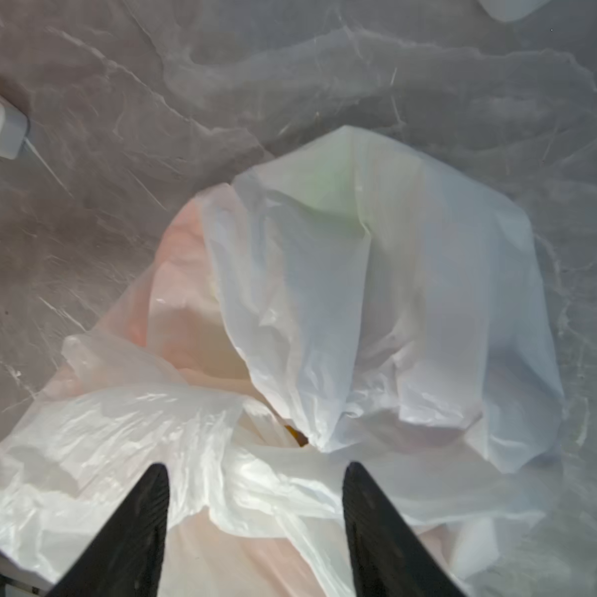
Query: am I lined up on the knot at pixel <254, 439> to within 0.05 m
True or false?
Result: true
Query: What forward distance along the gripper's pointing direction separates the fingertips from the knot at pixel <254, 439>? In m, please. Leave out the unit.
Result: 0.041
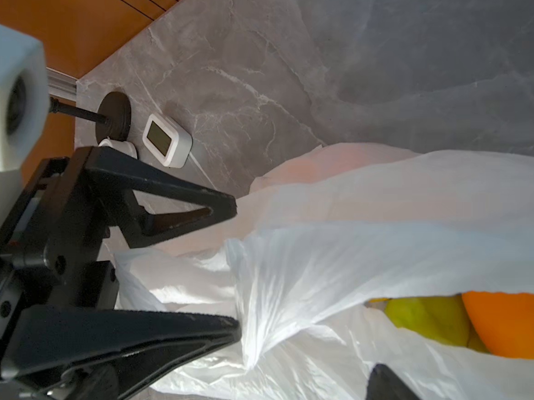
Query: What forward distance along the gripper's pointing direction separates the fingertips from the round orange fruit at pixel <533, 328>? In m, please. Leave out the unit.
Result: 0.065
